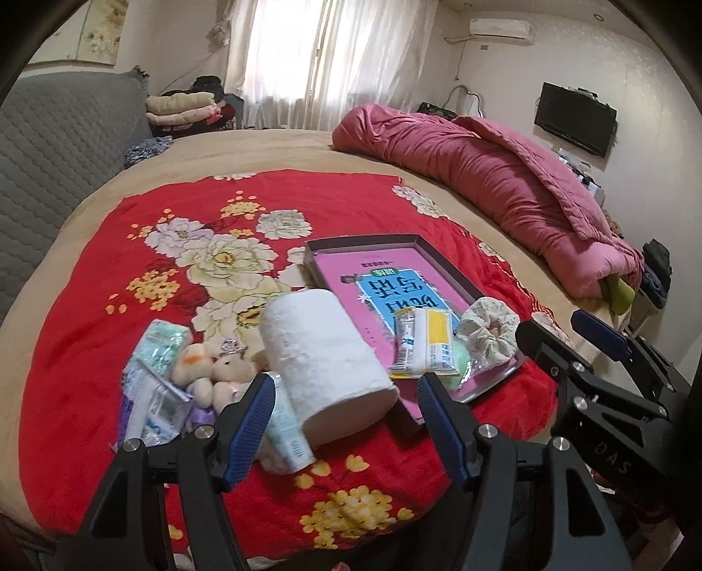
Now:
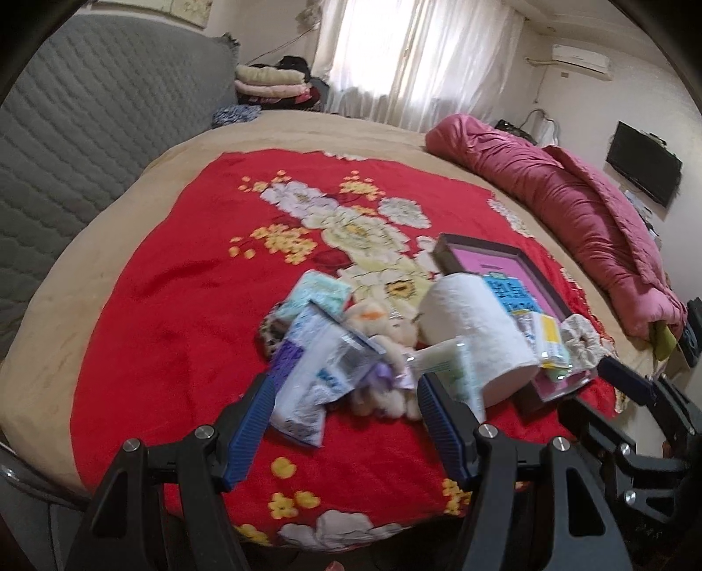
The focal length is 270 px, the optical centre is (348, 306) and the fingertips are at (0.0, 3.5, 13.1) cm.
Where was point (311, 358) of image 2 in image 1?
[137, 410]
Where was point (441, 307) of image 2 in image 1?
[267, 336]
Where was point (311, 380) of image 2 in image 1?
[142, 429]
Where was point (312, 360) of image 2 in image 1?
[138, 412]
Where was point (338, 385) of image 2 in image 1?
[162, 432]
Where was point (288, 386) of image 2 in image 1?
[127, 436]
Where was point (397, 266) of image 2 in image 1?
[255, 291]
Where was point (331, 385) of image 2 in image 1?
[158, 432]
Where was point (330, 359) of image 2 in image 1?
[152, 409]
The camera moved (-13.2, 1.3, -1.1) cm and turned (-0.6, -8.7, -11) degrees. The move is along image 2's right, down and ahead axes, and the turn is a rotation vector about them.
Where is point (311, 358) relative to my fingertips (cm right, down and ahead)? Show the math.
Same point in image 1: (137, 410)
Lens distortion: too large to triangulate
Depth by eye ≈ 19.8 cm
Right of the camera = (x - centre x) × depth / focal length = (311 - 348) × 19.8 / 270 = -2.7 cm
Down from the camera = (y - centre y) × depth / focal length = (358 - 306) × 19.8 / 270 = 3.8 cm
Offset = (right, down, depth) - fingertips = (-2.7, 3.8, 19.8) - (0.0, 3.5, 13.1) = (-2.7, 0.3, 6.7) cm
Is that point where the fingertips would close? no
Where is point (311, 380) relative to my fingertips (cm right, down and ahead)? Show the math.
Same point in image 1: (142, 429)
Lens distortion: too large to triangulate
Depth by eye ≈ 19.5 cm
Right of the camera ≈ -2.7 cm
Down from the camera ≈ 5.5 cm
Offset = (right, down, depth) - fingertips = (-2.7, 5.5, 19.5) - (0.0, 3.5, 13.1) = (-2.7, 2.0, 6.4) cm
Is that point where the fingertips would close? no
